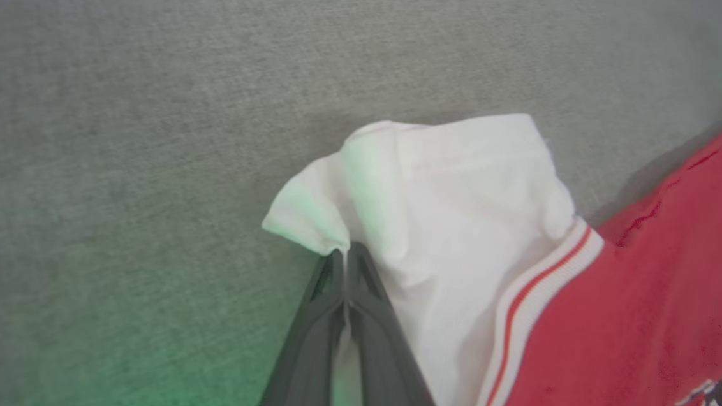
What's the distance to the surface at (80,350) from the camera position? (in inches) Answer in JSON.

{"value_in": 3.3}

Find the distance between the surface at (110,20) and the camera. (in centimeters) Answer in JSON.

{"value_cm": 10.4}

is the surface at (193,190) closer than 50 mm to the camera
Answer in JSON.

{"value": false}

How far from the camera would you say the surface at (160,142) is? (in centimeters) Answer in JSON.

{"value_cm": 10.0}

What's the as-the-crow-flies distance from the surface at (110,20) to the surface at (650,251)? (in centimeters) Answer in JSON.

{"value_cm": 26.9}

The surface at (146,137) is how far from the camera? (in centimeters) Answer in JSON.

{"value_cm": 9.9}

